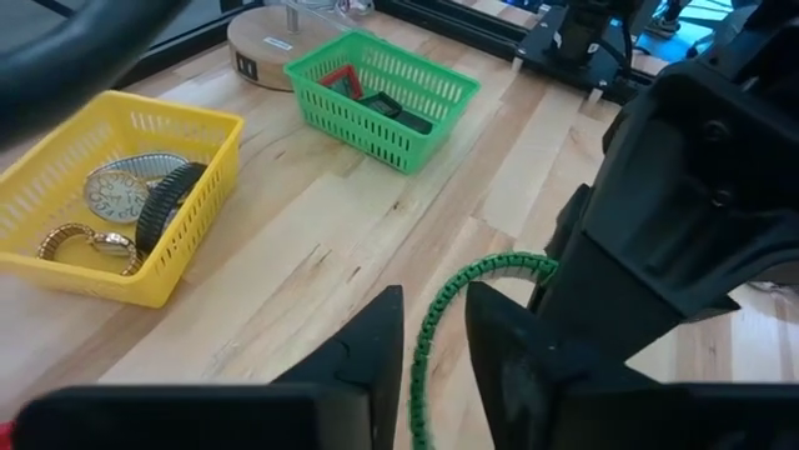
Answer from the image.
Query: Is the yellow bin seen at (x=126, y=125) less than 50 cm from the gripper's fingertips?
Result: yes
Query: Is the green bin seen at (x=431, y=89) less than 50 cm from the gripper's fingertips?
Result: yes
